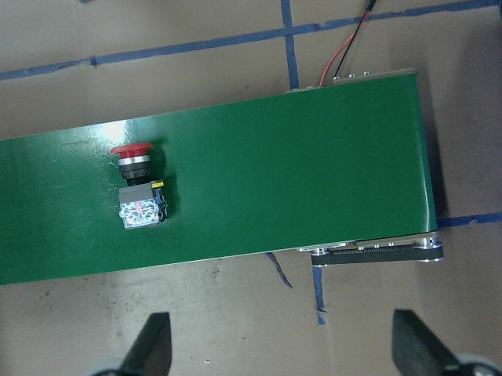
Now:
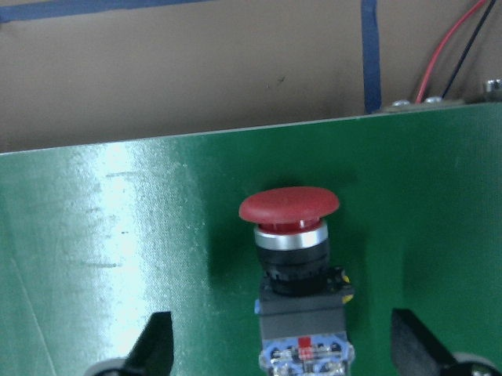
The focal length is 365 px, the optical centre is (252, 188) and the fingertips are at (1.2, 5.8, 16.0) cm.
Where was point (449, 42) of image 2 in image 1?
[334, 60]
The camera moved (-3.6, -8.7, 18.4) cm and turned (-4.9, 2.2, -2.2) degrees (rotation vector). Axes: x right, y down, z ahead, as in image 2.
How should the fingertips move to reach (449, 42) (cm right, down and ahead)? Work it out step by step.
In image 1: (334, 60)
Lens distortion: small
With the camera's turn undone = (334, 60) rotated by (4.9, -2.2, 2.2) degrees = (327, 28)
Disparity in x = 327 − 449 = -122 px
Pixels from centre = 327 − 252 = 75 px
Depth = (focal length × move right − pixels from centre × move ahead) ÷ disparity = (365 × (-3.6) − 75 × 18.4) ÷ (-122) = (-1314 − 1380) ÷ (-122) = -2694 ÷ (-122) = 22.1 cm
Right of the camera = (x − centre x) × depth ÷ focal length = (449 − 252) × 22.1 ÷ 365 = 11.9 cm
Down from the camera = (y − centre y) × depth ÷ focal length = (42 − 188) × 22.1 ÷ 365 = -8.8 cm
Offset = (right, down, depth) − fingertips = (11.9, -8.8, 22.1) − (1.2, 5.8, 16.0) = (10.7, -14.6, 6.1) cm
If I closed now, would that point be between the fingertips? no
